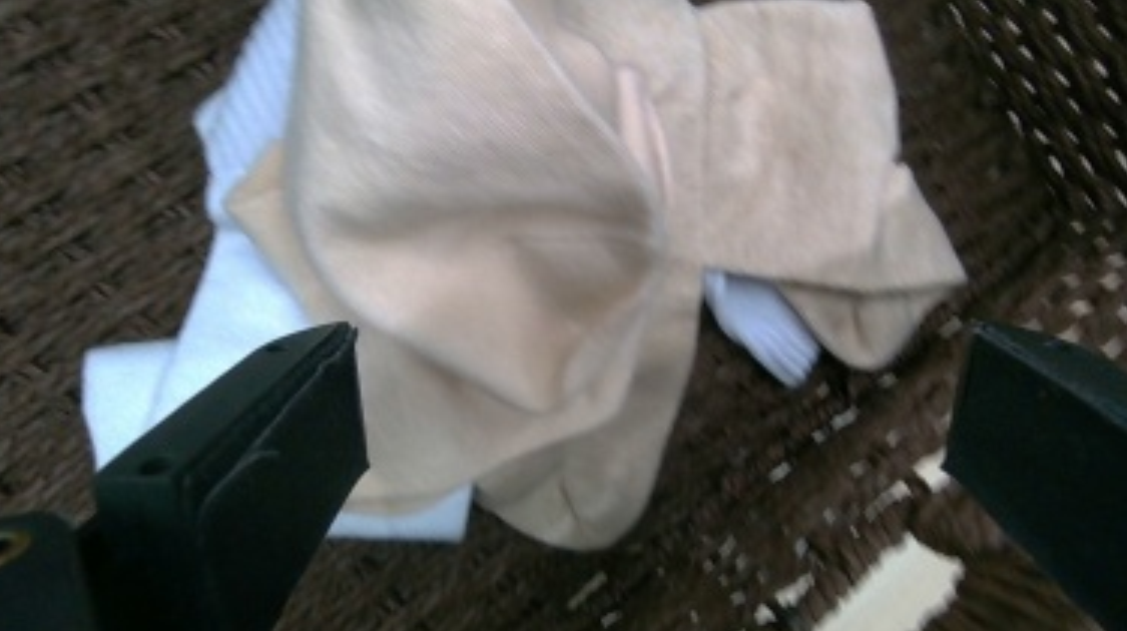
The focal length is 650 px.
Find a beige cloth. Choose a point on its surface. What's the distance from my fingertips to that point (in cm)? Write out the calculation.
Where the fingertips would meet: pixel (648, 350), depth: about 11.4 cm
Beige cloth: pixel (572, 139), depth: about 11.5 cm
Ahead = object depth - fingertip depth = 11.5 - 11.4 = 0.1 cm
Right of the fingertips: about -1.3 cm
Down from the fingertips: about -3.7 cm
Straight-line distance = sqrt(ahead^2 + right^2 + down^2) = sqrt(0.1^2 + (-1.3)^2 + (-3.7)^2) = 3.9 cm
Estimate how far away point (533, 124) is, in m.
0.11
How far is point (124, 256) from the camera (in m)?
0.16
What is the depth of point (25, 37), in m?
0.16
